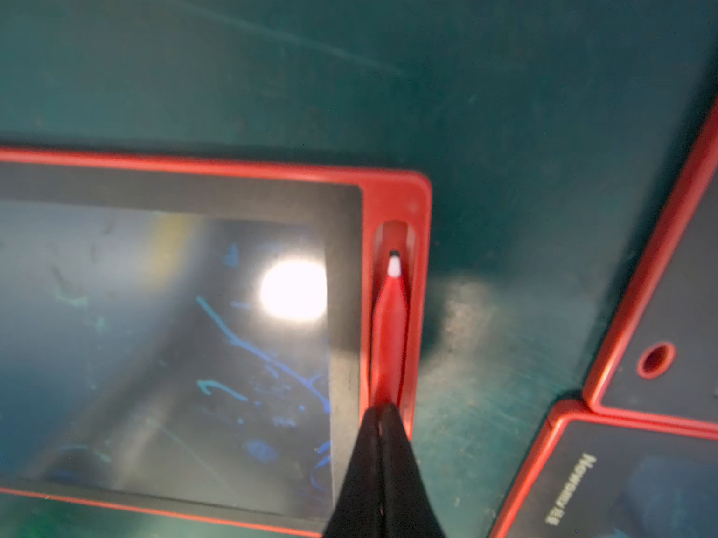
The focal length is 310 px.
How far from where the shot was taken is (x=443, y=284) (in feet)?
0.27

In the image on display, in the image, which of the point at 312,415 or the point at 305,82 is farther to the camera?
the point at 312,415

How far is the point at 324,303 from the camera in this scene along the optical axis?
0.289ft

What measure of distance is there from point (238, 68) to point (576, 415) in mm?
123

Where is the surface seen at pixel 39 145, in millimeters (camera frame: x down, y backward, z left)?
(-28, -79, 78)

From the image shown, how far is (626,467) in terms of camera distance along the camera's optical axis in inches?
3.98

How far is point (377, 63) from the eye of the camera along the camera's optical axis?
0.06 meters

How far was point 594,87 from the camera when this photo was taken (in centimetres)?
5.7

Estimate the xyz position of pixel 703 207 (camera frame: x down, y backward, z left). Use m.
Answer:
(-0.012, -0.064, -0.075)

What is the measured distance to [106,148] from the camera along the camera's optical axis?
3.04 inches

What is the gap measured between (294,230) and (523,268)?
5.8 centimetres

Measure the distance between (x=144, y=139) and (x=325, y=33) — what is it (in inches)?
1.90

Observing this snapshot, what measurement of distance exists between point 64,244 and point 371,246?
0.282 feet

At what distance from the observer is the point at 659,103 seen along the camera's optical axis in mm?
57

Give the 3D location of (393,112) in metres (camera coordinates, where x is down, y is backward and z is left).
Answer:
(-0.031, -0.064, -0.008)

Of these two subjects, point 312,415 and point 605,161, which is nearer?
point 605,161

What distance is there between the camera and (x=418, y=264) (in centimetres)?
7.7

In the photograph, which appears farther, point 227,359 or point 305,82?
point 227,359

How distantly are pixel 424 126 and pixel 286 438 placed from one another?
0.348 ft

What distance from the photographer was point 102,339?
4.18 inches

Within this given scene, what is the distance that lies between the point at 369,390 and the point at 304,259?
42 mm
